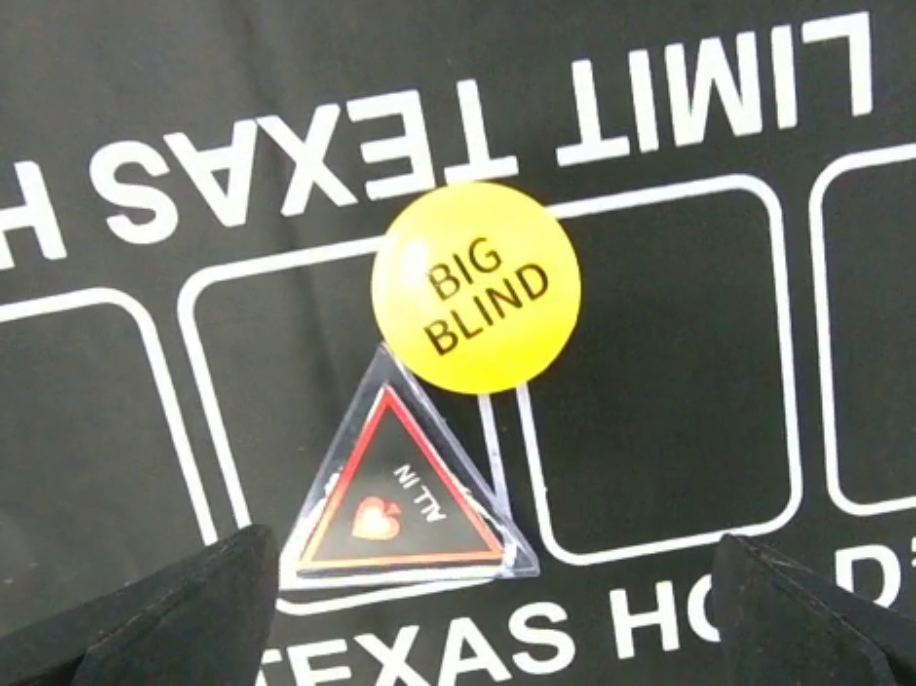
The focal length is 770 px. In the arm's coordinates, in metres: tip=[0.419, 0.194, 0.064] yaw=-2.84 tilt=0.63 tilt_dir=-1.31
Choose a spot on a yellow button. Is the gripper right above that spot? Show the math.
Yellow button: at (478, 267)
Spot straight below the gripper: (492, 471)
Error right in the picture: about -0.004 m
Error up in the picture: about 0.052 m
Picture right, in the arm's axes = (cos(yaw), sin(yaw)) = (cos(-2.84), sin(-2.84)) = (-0.955, -0.297)
Picture up, in the arm's axes = (-sin(yaw), cos(yaw)) = (0.297, -0.955)
Move = error right * picture right + error up * picture up = -0.004 * (-0.955, -0.297) + 0.052 * (0.297, -0.955) = (0.019, -0.048) m
New position = tip + move = (0.419, 0.194) + (0.019, -0.048) = (0.438, 0.146) m
Distance to move = sqrt(0.019^2 + (-0.048)^2) = 0.052 m
Lined up (within 0.02 m)? 0.052 >= 0.02, so no
